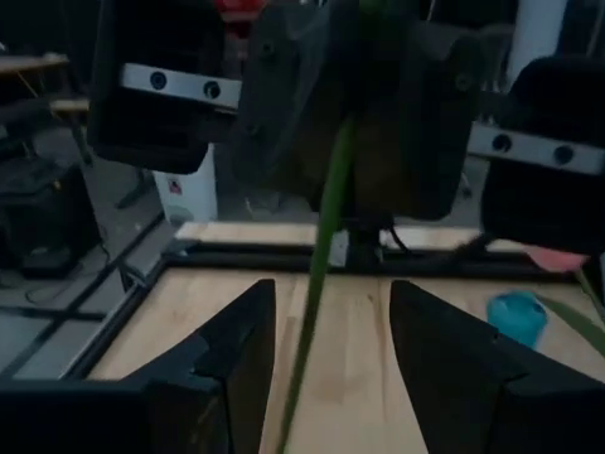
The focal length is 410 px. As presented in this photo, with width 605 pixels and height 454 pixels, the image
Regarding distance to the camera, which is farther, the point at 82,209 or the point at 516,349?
the point at 82,209

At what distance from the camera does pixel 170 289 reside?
0.70 meters

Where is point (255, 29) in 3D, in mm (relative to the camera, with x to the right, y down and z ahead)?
(-15, -63, 130)

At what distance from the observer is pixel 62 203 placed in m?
2.21

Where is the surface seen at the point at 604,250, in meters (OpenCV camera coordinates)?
(0.102, 0.008, 0.137)

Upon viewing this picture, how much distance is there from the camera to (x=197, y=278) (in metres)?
0.73

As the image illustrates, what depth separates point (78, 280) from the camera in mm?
2222

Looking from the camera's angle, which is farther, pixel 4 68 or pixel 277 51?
pixel 4 68

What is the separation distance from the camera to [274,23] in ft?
0.42

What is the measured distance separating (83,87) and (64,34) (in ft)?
4.73

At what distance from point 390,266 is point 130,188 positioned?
3.09 m

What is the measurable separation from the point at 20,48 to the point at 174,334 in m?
4.30

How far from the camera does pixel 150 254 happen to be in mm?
2448

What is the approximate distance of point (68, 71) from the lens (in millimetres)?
3486

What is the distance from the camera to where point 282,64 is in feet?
0.41

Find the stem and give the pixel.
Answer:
(322, 240)

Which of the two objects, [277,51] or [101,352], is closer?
[277,51]

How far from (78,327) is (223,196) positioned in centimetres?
148.9
